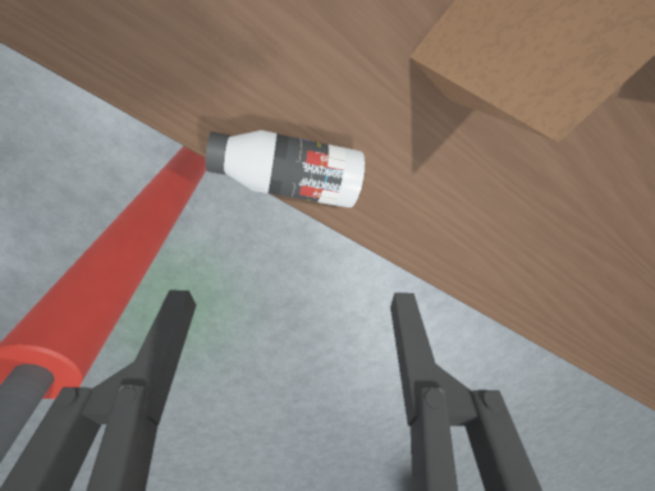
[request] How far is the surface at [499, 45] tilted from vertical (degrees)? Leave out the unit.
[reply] 20
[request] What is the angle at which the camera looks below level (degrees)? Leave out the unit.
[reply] 57
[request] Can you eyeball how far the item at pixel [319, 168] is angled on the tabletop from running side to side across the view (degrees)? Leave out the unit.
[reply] 13
